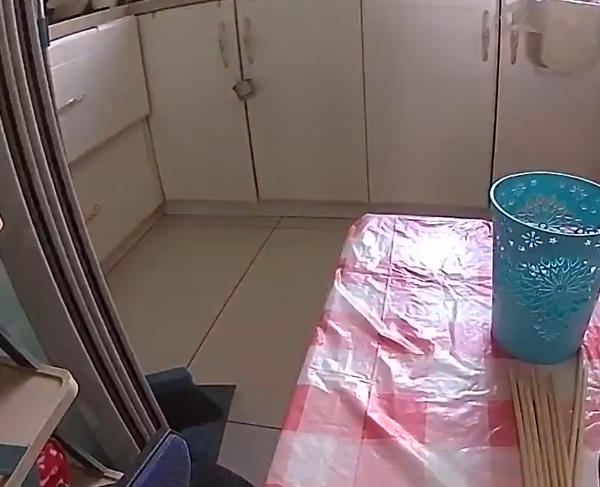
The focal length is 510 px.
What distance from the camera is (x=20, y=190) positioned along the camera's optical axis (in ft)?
1.331

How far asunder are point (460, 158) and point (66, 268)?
118.6 cm

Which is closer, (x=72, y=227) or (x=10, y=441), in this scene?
(x=10, y=441)

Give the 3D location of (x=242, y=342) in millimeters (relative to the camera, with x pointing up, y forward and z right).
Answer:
(-234, 1194, -142)

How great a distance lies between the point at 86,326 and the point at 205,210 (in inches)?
50.19

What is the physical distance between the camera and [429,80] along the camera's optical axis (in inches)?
51.60

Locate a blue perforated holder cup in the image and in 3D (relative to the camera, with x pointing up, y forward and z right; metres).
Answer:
[555,269], at (-0.019, 0.385, 0.212)

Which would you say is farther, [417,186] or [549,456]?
[417,186]

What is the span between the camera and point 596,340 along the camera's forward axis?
1.517 feet

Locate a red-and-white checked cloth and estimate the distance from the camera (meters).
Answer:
[411,415], 0.419 meters

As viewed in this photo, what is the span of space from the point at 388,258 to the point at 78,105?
3.364 ft

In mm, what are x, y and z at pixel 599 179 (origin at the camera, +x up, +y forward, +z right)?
(205, 1278, 856)

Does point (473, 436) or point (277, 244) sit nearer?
point (473, 436)

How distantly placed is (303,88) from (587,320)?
116.0 centimetres

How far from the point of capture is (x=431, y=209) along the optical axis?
59.65 inches

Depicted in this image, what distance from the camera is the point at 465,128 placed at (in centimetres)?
134.5

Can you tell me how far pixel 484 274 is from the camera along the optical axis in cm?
59.0

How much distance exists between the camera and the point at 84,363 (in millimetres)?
509

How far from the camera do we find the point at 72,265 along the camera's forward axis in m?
0.484
